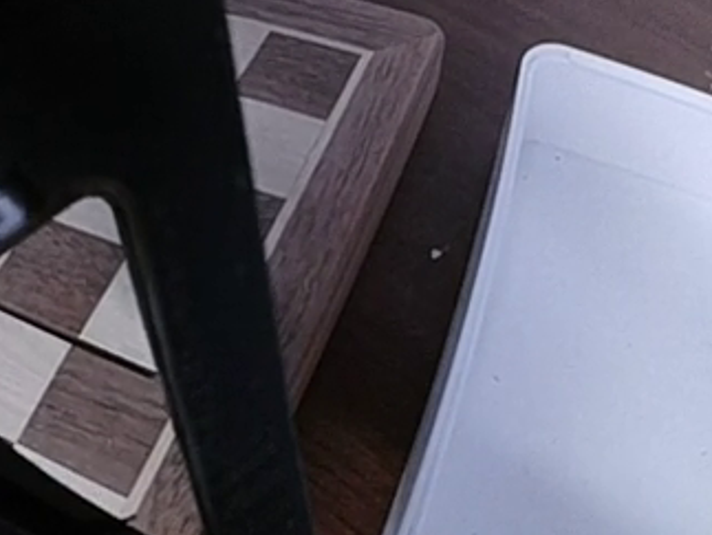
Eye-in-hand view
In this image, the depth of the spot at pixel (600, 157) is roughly two hundred thirty-six millimetres.
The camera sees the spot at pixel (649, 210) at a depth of two hundred thirty millimetres.
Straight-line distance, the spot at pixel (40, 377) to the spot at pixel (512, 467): one hundred twenty millimetres.
